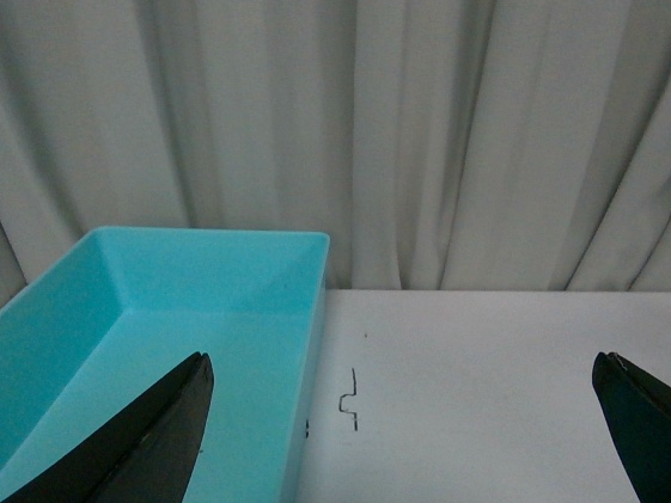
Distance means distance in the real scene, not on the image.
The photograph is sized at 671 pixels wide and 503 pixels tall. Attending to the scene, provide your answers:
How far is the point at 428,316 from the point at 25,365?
1.256 feet

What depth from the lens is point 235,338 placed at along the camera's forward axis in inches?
19.56

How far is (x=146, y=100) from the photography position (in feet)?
1.449

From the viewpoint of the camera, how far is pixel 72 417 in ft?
1.353

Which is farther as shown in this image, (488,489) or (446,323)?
(446,323)

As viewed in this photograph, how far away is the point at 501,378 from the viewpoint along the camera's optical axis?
45.0 centimetres

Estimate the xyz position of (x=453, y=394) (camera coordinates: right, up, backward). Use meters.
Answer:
(0.109, -0.132, -0.433)

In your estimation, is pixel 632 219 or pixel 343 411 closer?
pixel 343 411

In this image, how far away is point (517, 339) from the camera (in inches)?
19.49

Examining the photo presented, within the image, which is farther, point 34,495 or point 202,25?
point 202,25

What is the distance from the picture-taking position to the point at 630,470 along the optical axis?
0.287 feet

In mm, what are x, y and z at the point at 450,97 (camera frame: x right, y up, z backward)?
(108, 144, -444)

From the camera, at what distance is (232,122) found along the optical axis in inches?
18.04

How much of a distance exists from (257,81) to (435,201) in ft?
0.700

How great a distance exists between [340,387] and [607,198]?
0.350 meters

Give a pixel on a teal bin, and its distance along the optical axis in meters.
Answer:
(152, 310), 0.538 meters

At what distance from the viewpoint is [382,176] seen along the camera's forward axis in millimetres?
477

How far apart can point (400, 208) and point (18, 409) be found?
1.266 ft
